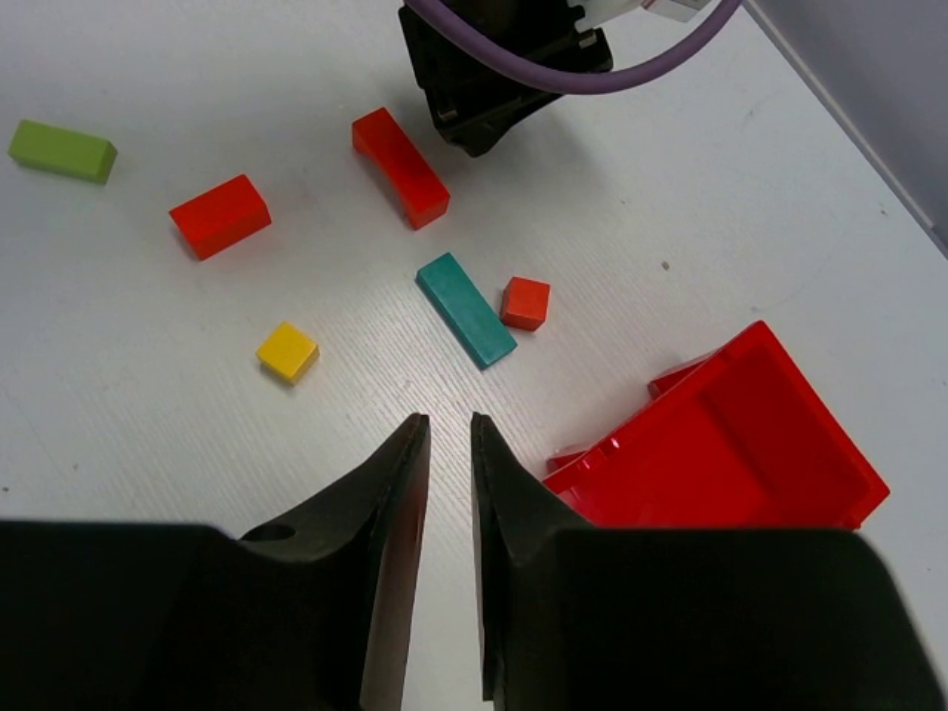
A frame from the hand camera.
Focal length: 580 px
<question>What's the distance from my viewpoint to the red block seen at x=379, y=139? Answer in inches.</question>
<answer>14.5 in.</answer>
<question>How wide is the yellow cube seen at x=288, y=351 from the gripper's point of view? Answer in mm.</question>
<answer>27 mm.</answer>
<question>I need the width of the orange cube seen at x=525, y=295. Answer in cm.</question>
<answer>2.7 cm.</answer>
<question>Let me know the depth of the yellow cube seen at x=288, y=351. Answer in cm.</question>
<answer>32.8 cm.</answer>
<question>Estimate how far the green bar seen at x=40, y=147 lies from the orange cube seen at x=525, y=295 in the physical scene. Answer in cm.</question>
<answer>30.2 cm.</answer>
